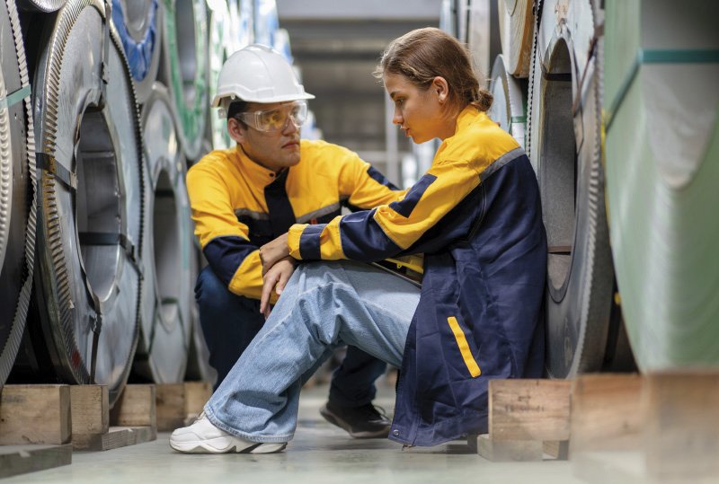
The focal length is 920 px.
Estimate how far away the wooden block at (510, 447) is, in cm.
206.8
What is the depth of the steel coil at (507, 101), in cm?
331.4
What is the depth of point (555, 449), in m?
2.12
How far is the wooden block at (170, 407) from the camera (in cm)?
356.4
